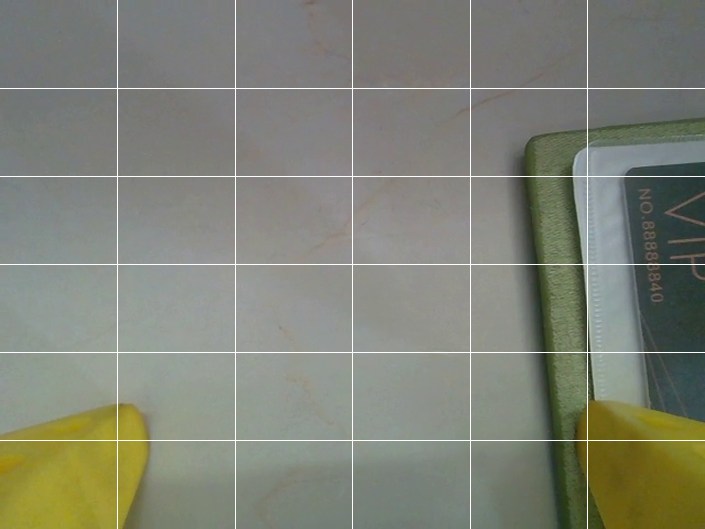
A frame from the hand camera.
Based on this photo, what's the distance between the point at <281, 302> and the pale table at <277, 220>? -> About 19 mm apart.
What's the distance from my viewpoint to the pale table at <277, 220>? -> 100 mm from the camera.
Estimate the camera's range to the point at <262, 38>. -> It's about 103 mm away.
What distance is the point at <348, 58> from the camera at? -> The camera is 104 mm from the point at <348, 58>.
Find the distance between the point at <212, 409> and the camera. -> It's about 96 mm away.
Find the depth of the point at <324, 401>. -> Maybe 97 mm.
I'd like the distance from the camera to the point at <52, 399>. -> Looks like 94 mm.
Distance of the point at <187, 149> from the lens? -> 100 mm or so.
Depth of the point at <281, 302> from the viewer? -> The depth is 99 mm.
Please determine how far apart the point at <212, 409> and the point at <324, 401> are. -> Around 25 mm, point to point.
